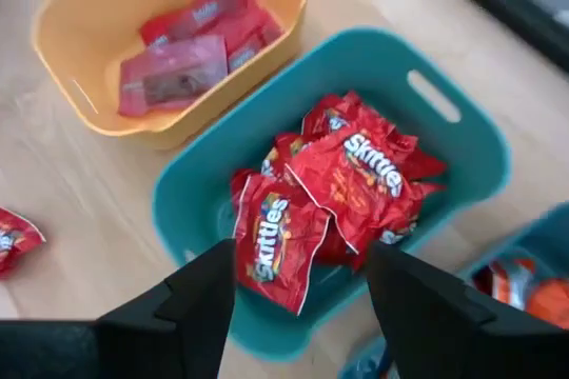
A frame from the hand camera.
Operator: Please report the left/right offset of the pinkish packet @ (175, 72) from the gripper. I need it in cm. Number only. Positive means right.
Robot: -10.0
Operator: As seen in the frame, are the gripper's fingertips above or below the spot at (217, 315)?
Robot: above
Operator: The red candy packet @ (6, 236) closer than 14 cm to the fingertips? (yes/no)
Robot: no
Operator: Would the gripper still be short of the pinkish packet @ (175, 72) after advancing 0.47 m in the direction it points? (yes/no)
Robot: no
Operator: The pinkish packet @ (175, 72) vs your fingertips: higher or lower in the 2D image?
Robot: higher
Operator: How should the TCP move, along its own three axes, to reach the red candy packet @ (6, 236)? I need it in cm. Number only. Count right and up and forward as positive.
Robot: -24.3, -8.5, 16.8
